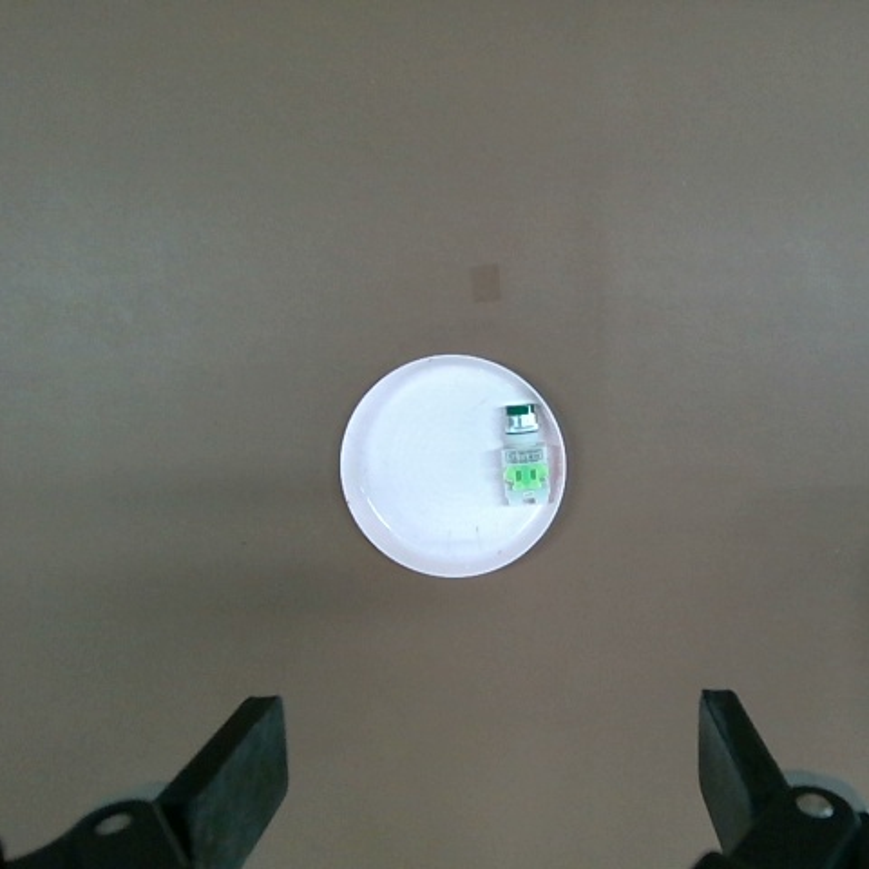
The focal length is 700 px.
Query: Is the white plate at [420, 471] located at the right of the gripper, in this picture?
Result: No
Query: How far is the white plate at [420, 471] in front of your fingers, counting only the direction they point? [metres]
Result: About 0.427 m
